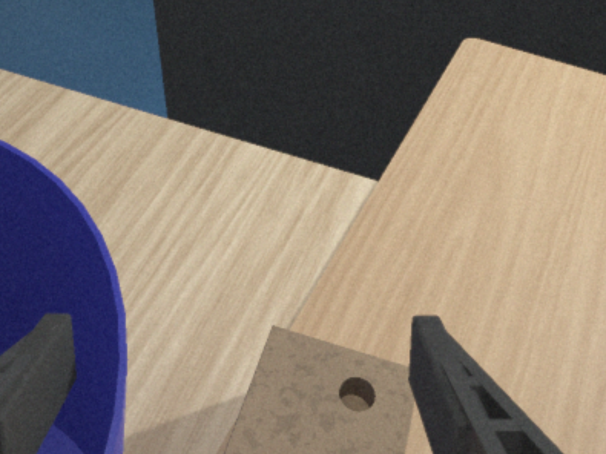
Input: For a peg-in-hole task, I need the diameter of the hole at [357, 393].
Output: 1.5 cm.
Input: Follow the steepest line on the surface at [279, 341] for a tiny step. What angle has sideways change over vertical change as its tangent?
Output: 90°.
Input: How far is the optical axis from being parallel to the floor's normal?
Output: 40°.
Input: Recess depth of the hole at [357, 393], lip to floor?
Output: 1.6 cm.
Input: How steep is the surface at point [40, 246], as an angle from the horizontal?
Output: 81°.
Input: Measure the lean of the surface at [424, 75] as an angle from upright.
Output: 0°.
